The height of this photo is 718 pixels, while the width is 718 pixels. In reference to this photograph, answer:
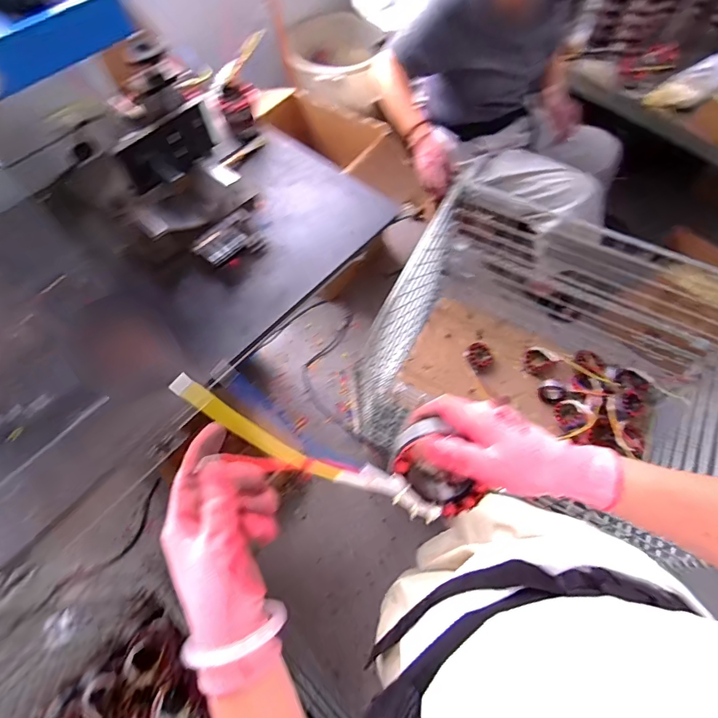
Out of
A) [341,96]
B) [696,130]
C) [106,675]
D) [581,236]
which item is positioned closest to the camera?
[106,675]

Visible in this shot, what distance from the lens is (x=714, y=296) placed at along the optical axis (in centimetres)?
100.1

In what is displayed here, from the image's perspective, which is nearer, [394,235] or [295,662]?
[295,662]

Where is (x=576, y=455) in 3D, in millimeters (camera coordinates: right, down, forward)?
(174, 77, 339)

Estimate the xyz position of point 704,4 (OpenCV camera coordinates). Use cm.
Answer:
(120.1, -123.1, 147.4)

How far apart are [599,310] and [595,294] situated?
2.66 inches

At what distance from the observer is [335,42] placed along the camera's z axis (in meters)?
1.907

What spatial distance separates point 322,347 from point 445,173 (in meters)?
0.760

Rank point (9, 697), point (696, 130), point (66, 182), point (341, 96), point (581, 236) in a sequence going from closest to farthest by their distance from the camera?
point (9, 697) → point (66, 182) → point (581, 236) → point (696, 130) → point (341, 96)

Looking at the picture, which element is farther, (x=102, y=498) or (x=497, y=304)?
(x=497, y=304)

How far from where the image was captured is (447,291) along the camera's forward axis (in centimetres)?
149.6

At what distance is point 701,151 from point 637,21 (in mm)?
460

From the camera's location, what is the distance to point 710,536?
31.2 centimetres

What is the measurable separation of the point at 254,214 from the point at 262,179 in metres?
0.103

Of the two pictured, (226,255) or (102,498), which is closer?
(226,255)

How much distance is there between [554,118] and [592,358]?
2.317 ft

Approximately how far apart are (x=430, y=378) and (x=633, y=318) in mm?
597

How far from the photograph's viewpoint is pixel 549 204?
4.485 feet

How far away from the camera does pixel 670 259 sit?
0.984 meters

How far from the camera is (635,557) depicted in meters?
0.489

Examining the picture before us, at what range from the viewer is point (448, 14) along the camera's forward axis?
1024 millimetres

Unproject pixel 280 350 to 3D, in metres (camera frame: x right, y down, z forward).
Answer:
(-0.287, -0.030, 1.554)

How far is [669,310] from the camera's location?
1.108m
